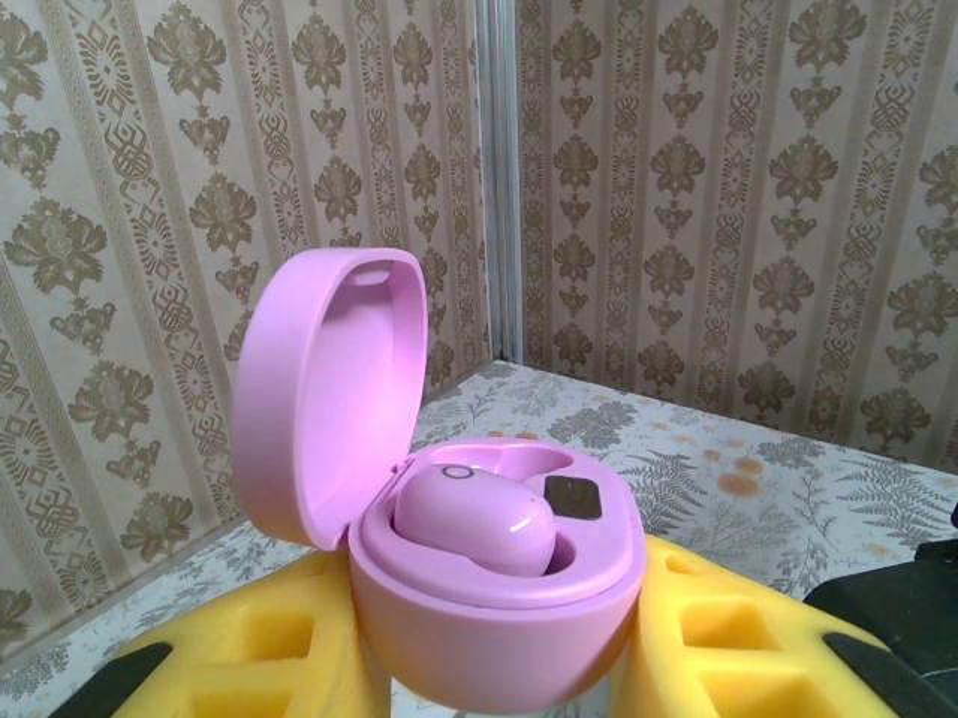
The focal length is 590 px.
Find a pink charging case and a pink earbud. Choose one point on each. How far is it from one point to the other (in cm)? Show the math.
Pink charging case: at (476, 639), depth: about 6.4 cm
Pink earbud: at (476, 515), depth: about 7.2 cm
Gap across the image: about 1.1 cm
Depth gap = 7.2 - 6.4 = 0.8 cm
Total distance = sqrt(gap across the image^2 + depth gap^2) = sqrt(1.1^2 + 0.8^2) = 1.4 cm
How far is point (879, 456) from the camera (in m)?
0.63
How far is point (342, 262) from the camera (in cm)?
7.2
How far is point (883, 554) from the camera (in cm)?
50.7
